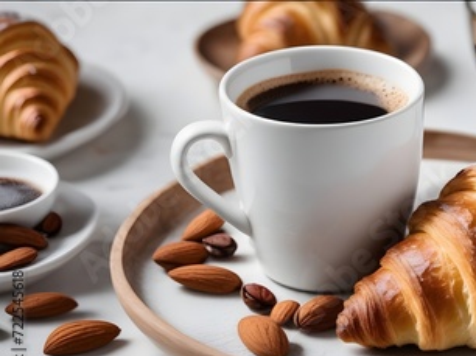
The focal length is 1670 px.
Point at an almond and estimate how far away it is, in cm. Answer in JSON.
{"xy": [80, 338], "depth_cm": 63.8}
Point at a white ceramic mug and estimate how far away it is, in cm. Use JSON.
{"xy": [315, 170], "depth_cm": 62.8}
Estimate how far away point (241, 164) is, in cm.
64.6
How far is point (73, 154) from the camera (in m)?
0.792
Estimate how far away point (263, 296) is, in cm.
64.6
